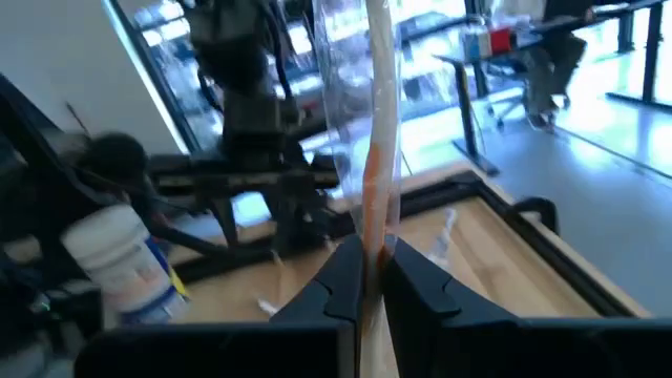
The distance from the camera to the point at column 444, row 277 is 7.5 cm.
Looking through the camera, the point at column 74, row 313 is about 71.3 cm away.
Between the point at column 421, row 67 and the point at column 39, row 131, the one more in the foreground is the point at column 39, row 131.
